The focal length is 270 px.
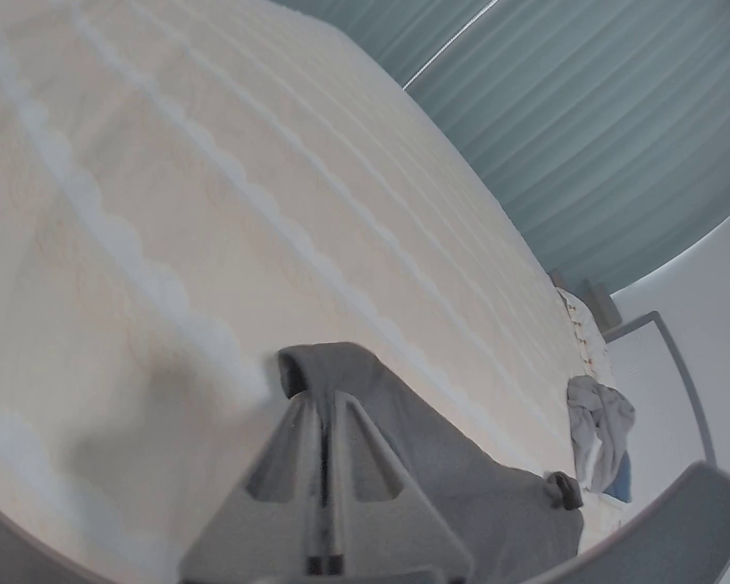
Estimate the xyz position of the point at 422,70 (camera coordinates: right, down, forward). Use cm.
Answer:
(31.0, -101.6, 102.0)

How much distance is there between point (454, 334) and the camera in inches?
9.36

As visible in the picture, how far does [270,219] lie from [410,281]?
12.3cm

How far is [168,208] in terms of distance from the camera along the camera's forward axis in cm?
9.9

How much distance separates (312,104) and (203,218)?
8.44 inches

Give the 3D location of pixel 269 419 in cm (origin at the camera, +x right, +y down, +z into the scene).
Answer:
(-3.7, 5.3, 10.1)

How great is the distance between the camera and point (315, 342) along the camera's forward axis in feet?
0.435

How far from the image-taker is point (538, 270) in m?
0.940

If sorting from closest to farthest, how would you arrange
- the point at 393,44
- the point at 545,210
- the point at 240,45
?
the point at 240,45
the point at 393,44
the point at 545,210

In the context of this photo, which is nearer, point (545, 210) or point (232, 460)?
point (232, 460)

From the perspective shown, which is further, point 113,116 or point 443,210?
point 443,210

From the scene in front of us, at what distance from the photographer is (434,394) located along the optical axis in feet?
0.602

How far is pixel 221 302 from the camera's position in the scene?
4.14 inches

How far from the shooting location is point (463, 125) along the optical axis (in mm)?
1148

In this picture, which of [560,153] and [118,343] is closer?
[118,343]

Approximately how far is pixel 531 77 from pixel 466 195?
985mm

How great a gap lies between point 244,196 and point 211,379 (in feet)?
0.321

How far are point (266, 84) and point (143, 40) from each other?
11.8 cm

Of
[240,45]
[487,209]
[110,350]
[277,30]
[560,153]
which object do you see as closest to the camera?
[110,350]

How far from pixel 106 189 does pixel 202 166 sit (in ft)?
0.176

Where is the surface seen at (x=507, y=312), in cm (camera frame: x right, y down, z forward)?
(21.1, 3.4, 38.7)

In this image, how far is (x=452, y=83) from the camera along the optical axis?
3.392ft

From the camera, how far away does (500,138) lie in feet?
3.732
